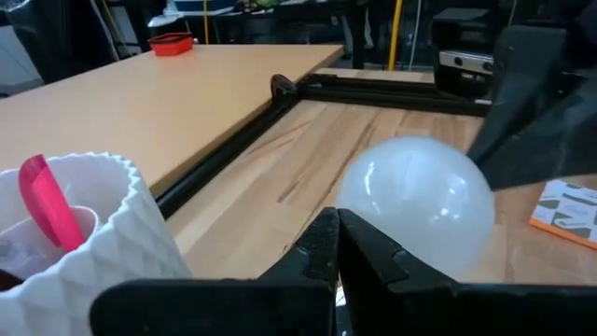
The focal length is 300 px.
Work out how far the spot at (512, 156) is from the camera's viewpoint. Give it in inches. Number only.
5.1
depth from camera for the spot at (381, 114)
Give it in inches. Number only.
18.6
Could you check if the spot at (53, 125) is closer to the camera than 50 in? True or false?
True
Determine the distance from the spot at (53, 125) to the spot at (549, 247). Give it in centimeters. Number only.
79.1
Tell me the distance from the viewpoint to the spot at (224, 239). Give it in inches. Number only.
11.3
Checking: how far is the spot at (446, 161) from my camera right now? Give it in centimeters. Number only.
12.5
